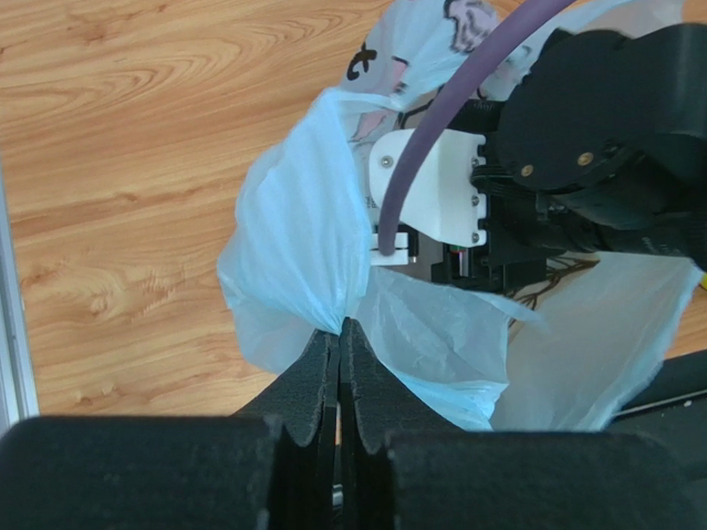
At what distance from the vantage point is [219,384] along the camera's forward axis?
409 millimetres

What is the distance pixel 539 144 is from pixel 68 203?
0.419m

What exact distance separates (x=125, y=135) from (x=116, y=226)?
8.6 cm

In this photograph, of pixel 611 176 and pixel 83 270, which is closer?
pixel 611 176

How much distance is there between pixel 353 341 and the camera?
12.3cm

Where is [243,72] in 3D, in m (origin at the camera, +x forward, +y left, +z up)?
(0.449, 0.104, 0.182)

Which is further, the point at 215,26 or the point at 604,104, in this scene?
the point at 215,26

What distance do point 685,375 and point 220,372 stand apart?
40.8 centimetres

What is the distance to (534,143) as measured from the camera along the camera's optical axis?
168 millimetres

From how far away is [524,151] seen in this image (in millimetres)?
171

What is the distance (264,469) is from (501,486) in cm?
1.6

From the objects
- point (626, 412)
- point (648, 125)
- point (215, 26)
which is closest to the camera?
point (648, 125)

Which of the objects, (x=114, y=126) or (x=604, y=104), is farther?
(x=114, y=126)

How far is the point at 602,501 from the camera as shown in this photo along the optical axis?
3.0 centimetres

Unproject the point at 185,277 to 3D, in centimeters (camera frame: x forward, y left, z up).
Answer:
(42.1, 15.0, -1.1)

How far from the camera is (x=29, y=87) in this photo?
1.457ft

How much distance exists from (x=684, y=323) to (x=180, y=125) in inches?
19.25

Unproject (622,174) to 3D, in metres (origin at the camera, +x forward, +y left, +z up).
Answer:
(0.153, -0.086, 0.029)

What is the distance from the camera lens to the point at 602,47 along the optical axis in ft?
0.501

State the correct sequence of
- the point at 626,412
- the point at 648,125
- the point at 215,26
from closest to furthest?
the point at 648,125 → the point at 626,412 → the point at 215,26

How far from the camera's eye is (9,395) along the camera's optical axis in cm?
41.8

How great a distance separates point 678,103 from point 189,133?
1.313ft

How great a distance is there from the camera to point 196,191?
0.432 metres
